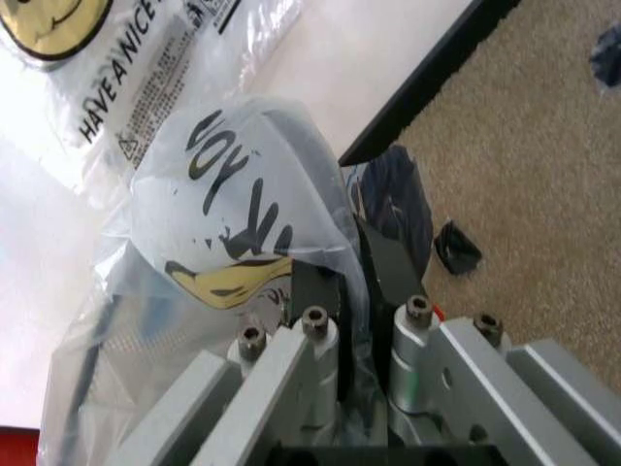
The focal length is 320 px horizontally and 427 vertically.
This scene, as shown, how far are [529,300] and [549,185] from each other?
0.312 feet

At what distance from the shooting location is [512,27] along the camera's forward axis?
40.4cm

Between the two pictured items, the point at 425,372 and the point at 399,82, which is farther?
the point at 399,82

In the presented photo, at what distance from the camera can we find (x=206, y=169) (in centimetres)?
12.4

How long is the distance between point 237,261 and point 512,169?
1.195ft

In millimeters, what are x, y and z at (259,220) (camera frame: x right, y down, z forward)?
(-17, -4, 111)

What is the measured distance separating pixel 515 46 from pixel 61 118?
53.6cm

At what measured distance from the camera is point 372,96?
1.466ft

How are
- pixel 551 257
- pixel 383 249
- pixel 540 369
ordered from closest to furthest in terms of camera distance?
pixel 540 369, pixel 383 249, pixel 551 257

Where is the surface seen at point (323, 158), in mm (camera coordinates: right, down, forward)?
(6, -21, 119)

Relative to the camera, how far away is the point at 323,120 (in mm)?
450

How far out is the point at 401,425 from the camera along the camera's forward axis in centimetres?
9.6

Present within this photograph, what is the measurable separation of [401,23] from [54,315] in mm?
658

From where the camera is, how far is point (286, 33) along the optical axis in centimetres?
37.1

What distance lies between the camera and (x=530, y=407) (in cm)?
6.0

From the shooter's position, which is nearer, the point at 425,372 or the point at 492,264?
the point at 425,372

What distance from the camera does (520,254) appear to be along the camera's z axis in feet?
1.088

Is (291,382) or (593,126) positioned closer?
(291,382)

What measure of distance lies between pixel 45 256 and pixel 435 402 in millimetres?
579

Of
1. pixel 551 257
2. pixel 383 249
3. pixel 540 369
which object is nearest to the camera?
pixel 540 369

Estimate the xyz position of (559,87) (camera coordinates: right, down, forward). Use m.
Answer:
(0.282, -0.123, 0.348)

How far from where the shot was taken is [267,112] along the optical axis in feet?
0.417

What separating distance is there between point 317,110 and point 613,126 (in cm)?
31.9
